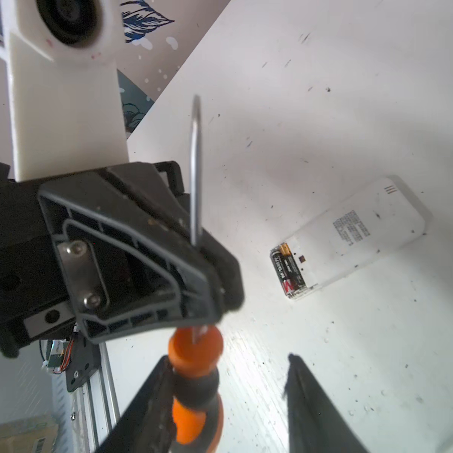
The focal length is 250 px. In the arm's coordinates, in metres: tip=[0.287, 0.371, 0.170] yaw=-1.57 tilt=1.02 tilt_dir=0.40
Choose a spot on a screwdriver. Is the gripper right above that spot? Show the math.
Screwdriver: at (194, 351)
Going straight down, the gripper lands at: (228, 368)
Error right in the image: about -0.004 m
Error up in the image: about 0.005 m
Image right, in the arm's axes = (cos(yaw), sin(yaw)) = (cos(-1.57), sin(-1.57)) = (0.001, -1.000)
Image up, in the arm's axes = (-sin(yaw), cos(yaw)) = (1.000, 0.001)
Move = error right * image right + error up * image up = -0.004 * (0.001, -1.000) + 0.005 * (1.000, 0.001) = (0.005, 0.004) m
Target = tip + move = (0.287, 0.371) + (0.005, 0.004) = (0.292, 0.375) m
Length of the move = sqrt(0.005^2 + 0.004^2) = 0.006 m
Lined up (within 0.02 m)? 0.006 < 0.02, so yes
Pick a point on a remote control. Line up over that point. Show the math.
Remote control: at (353, 236)
Going straight down, the gripper lands at: (228, 368)
Error right in the image: about 0.041 m
Error up in the image: about 0.087 m
Image right, in the arm's axes = (cos(yaw), sin(yaw)) = (cos(-1.57), sin(-1.57)) = (0.001, -1.000)
Image up, in the arm's axes = (-sin(yaw), cos(yaw)) = (1.000, 0.001)
Move = error right * image right + error up * image up = 0.041 * (0.001, -1.000) + 0.087 * (1.000, 0.001) = (0.087, -0.041) m
Target = tip + move = (0.287, 0.371) + (0.087, -0.041) = (0.374, 0.330) m
Length of the move = sqrt(0.087^2 + (-0.041)^2) = 0.096 m
Lined up before moving (within 0.02 m)? 0.096 >= 0.02, so no
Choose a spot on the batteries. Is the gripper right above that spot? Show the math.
Batteries: at (288, 270)
Going straight down, the gripper lands at: (228, 368)
Error right in the image: about -0.021 m, ignoring height (the point only appears right of the landing spot because of the viewpoint)
Error up in the image: about 0.070 m
Image right, in the arm's axes = (cos(yaw), sin(yaw)) = (cos(-1.57), sin(-1.57)) = (0.001, -1.000)
Image up, in the arm's axes = (-sin(yaw), cos(yaw)) = (1.000, 0.001)
Move = error right * image right + error up * image up = -0.021 * (0.001, -1.000) + 0.070 * (1.000, 0.001) = (0.070, 0.021) m
Target = tip + move = (0.287, 0.371) + (0.070, 0.021) = (0.357, 0.392) m
Length of the move = sqrt(0.070^2 + 0.021^2) = 0.073 m
Lined up (within 0.02 m)? 0.073 >= 0.02, so no
